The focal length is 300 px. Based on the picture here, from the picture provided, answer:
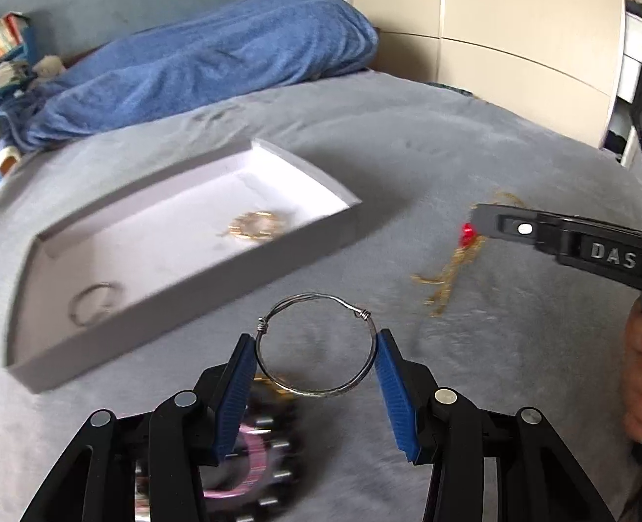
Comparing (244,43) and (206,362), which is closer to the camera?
(206,362)

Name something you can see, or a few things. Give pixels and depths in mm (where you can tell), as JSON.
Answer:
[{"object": "silver ring", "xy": [94, 302]}, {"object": "silver wire bangle", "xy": [317, 385]}, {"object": "blue blanket", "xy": [200, 64], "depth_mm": 734}, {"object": "white tray", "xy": [180, 280]}]

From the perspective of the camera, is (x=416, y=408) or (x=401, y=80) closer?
(x=416, y=408)

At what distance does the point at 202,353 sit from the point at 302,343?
62mm

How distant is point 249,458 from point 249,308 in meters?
0.10

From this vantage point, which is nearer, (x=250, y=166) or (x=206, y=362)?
(x=206, y=362)

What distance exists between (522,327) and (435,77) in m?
1.57

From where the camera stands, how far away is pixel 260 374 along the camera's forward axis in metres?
0.15

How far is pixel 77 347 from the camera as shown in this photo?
136mm

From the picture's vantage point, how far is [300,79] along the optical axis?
0.84m

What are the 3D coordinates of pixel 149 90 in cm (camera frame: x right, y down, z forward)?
(-51.4, -51.6, 69.3)

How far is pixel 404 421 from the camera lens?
0.238ft

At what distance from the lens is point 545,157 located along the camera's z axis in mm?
398

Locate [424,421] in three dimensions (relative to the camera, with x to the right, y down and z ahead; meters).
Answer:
(0.027, 0.042, 0.068)

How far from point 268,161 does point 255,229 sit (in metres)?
0.11

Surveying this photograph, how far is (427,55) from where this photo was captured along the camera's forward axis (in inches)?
49.10

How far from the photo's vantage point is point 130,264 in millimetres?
229

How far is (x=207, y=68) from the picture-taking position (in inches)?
29.40
